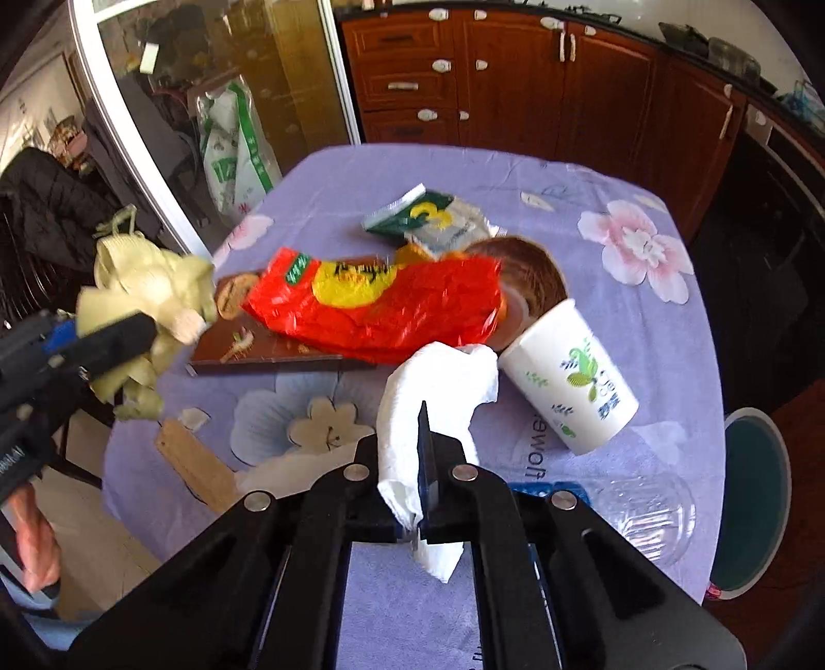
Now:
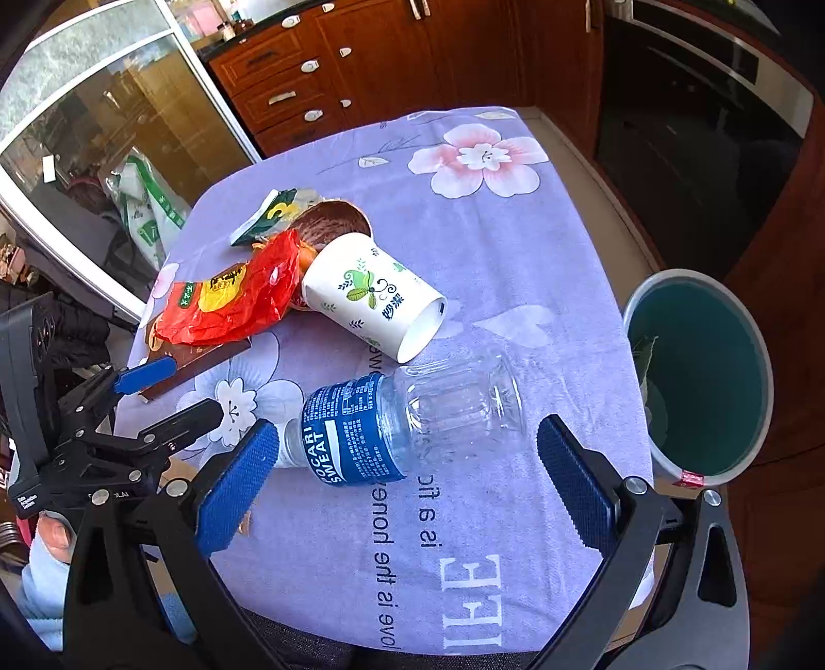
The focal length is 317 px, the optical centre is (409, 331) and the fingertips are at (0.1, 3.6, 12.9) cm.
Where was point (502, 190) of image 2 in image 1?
[661, 292]
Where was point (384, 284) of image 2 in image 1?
[605, 378]
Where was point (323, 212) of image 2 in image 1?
[508, 247]
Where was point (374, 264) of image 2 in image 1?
[595, 349]
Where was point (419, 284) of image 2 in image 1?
[625, 386]
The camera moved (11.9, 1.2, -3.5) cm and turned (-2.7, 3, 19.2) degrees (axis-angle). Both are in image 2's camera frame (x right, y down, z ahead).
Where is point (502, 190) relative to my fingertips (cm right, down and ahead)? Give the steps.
In image 1: (661, 292)
Lens distortion: too large to triangulate
Depth: about 28.7 cm
Right of the camera: about 9.4 cm
Down from the camera: about -14.3 cm
Offset = (right, down, depth) - fingertips = (9.4, -14.3, 28.7) - (0.1, 3.6, 12.9) = (9.3, -17.9, 15.8) cm
Between the fingers? no
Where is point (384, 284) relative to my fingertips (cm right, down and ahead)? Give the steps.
In image 1: (605, 378)
Lens distortion: too large to triangulate
Depth: about 19.3 cm
Right of the camera = (x - centre x) * depth / focal length = (384 - 409) * 19.3 / 317 = -1.5 cm
Down from the camera = (y - centre y) * depth / focal length = (284 - 331) * 19.3 / 317 = -2.9 cm
Offset = (right, down, depth) - fingertips = (-1.5, -2.9, 19.3) - (0.1, 3.6, 12.9) = (-1.6, -6.5, 6.4) cm
Between the fingers? no
